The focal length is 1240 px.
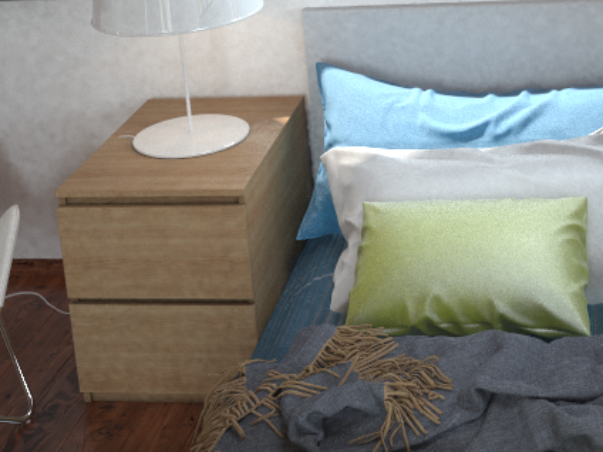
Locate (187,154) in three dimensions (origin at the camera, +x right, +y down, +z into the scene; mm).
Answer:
(-264, -165, 2929)

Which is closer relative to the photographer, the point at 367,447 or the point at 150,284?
the point at 367,447

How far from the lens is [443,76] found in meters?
3.14

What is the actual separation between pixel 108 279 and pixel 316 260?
0.46 metres

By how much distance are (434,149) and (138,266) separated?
0.70 metres

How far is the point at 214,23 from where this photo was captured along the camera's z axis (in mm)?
2765

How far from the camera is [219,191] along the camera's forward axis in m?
2.74

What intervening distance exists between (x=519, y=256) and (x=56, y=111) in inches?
60.3

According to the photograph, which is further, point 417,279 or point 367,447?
point 417,279

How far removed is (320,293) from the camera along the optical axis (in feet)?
8.98

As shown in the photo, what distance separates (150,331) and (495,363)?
1.02 metres

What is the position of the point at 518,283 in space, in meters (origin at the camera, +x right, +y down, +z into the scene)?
(0.41, 0.11, 2.43)

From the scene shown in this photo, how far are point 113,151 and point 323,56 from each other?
1.91ft

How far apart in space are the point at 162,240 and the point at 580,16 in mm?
1132

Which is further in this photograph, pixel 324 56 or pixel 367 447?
pixel 324 56

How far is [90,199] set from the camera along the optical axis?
284 cm

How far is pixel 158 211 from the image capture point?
2.78m

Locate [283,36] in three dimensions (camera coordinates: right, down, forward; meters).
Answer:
(-0.05, -0.48, 3.23)

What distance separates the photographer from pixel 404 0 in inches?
123

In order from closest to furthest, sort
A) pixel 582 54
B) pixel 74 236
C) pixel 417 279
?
pixel 417 279 < pixel 74 236 < pixel 582 54

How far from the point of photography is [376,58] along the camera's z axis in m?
3.16

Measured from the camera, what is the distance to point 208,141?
2.98 meters

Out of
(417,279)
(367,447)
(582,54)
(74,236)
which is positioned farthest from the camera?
(582,54)
